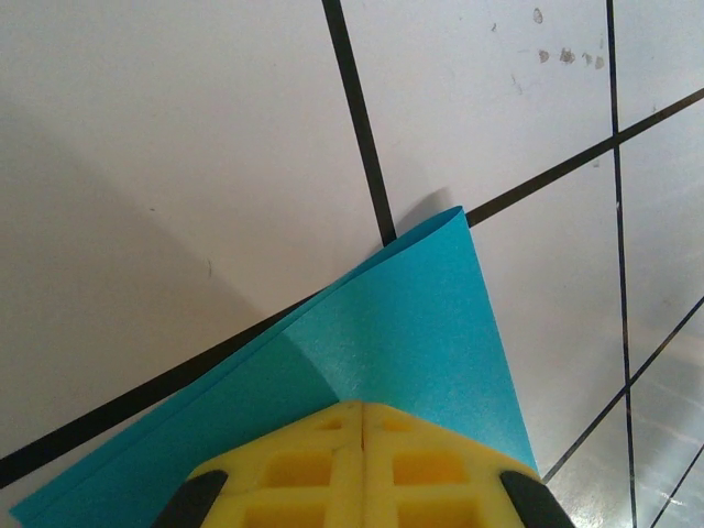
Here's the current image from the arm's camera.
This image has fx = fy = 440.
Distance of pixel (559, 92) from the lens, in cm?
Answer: 12.0
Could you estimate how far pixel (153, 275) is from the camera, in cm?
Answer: 6.7
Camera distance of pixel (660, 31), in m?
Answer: 0.149
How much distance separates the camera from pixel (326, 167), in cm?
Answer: 8.1
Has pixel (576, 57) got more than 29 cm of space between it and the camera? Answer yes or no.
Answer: No
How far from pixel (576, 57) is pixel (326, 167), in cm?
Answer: 9.0
